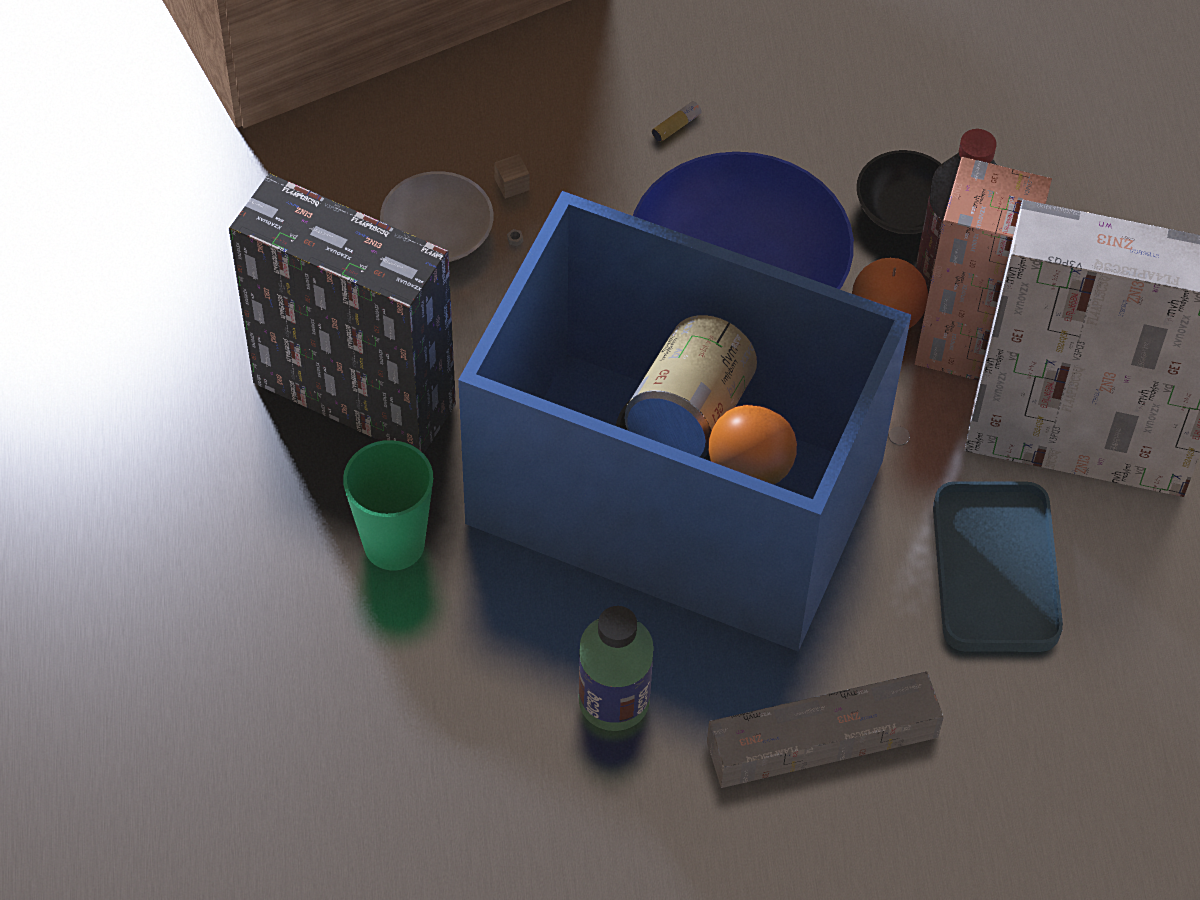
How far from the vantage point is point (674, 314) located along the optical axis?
232.6 cm

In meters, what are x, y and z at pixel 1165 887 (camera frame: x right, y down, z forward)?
(0.442, 0.342, 2.192)

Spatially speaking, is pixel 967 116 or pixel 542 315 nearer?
pixel 542 315

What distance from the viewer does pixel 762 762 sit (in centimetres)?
220.8

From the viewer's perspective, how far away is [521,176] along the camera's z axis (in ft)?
8.267

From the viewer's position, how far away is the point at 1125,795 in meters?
2.233

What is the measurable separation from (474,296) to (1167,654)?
0.675 metres

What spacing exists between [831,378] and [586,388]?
23.5 centimetres

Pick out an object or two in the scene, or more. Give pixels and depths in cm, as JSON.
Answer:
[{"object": "box", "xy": [345, 313], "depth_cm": 225.3}, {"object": "coin", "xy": [899, 436], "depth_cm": 240.6}]

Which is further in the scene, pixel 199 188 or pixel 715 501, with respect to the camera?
pixel 199 188

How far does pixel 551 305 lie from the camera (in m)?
2.327

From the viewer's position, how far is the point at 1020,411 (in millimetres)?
2332

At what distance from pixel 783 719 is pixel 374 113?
73.0 cm

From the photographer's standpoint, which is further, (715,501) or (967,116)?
(967,116)

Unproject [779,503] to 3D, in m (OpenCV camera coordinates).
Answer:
(0.136, 0.040, 2.121)

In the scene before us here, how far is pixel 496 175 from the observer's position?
2.537 metres

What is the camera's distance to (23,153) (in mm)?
2555

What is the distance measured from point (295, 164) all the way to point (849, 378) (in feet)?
1.909
